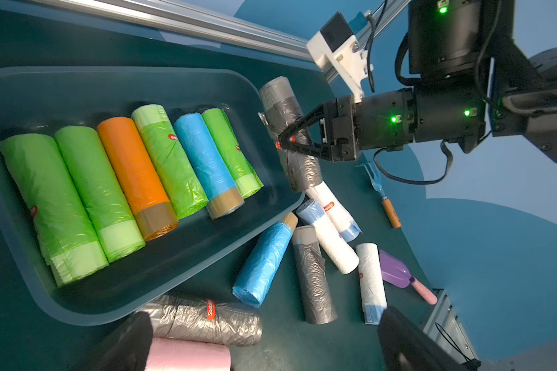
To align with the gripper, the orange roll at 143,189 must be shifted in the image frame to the right.
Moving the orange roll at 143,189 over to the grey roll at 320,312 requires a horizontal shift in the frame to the right.
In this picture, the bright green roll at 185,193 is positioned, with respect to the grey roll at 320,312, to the left.
